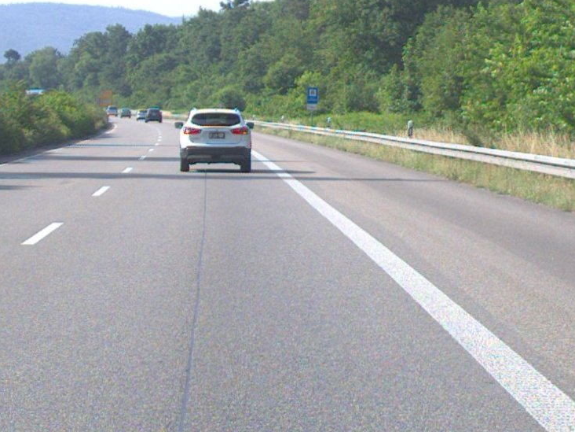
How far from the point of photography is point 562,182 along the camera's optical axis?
47320 mm

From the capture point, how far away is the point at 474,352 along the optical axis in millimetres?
17471

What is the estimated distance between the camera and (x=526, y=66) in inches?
2792

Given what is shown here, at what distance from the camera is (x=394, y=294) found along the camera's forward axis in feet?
75.3

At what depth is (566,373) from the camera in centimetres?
1613

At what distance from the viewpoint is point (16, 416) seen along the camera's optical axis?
1360cm

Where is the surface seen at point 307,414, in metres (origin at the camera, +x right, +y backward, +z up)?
(0.10, -13.85, -1.01)

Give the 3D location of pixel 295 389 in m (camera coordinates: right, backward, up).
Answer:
(0.05, -15.11, -0.96)

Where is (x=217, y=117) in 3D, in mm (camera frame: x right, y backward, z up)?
(-1715, -66611, 2421)

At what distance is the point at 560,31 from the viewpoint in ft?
242

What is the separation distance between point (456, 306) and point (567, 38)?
51383mm

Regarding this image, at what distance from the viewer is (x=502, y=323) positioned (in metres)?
20.0

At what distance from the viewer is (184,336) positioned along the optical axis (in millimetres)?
18534
